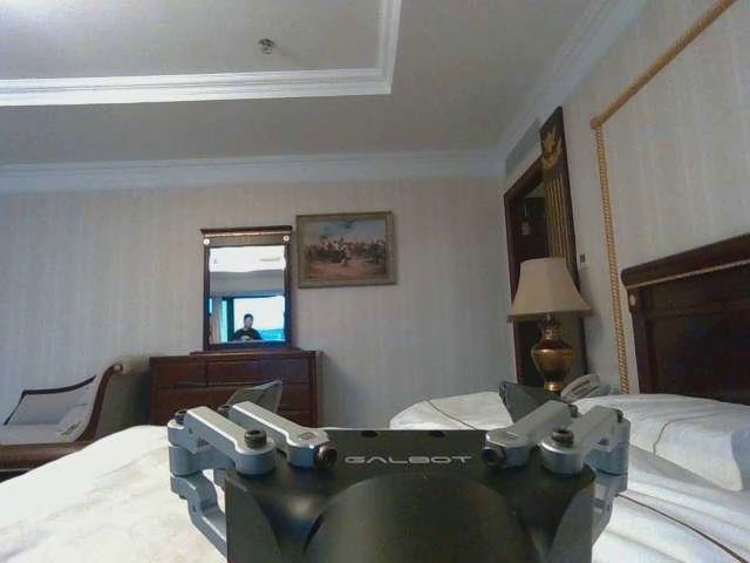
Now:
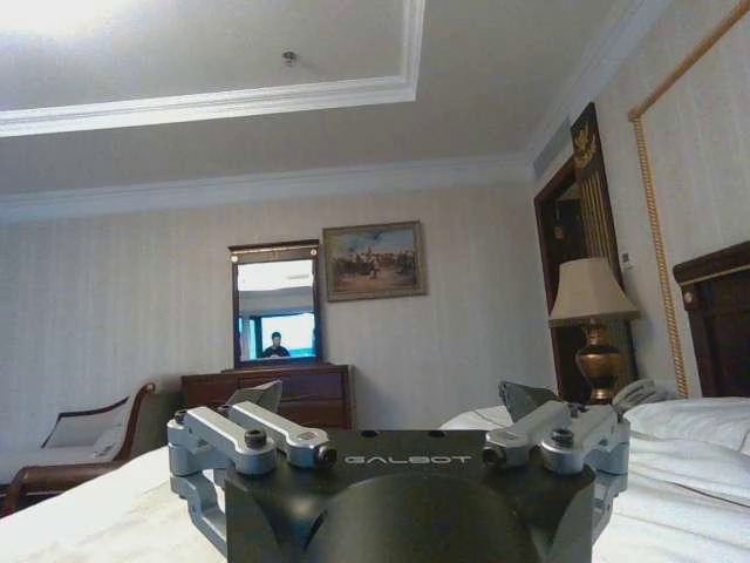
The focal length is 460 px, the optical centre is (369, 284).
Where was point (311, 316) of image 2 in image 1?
[282, 299]
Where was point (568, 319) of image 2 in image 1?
[526, 315]
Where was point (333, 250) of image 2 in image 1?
[305, 237]
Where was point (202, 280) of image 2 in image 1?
[172, 262]
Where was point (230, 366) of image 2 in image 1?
[199, 348]
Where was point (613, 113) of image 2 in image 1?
[578, 119]
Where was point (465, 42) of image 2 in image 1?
[441, 41]
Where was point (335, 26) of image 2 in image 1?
[313, 16]
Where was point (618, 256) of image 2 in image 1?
[575, 256]
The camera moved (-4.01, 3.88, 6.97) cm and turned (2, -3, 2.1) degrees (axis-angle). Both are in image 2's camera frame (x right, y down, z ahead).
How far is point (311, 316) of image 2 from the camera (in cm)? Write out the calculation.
Same point in image 1: (282, 299)
Lens distortion: small
Without the rotation = (282, 299) rotated by (-2, 3, -2.1) degrees = (307, 318)
Disparity in x = 307 - 311 = -4 px, too small to triangulate
Estimated depth ~ 362.0 cm
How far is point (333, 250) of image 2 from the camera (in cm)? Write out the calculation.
Same point in image 1: (305, 237)
Lens distortion: small
Without the rotation = (305, 237) rotated by (-2, 3, -2.1) degrees = (328, 255)
Disparity in x = 328 - 333 = -5 px, too small to triangulate
Estimated depth ~ 372.7 cm
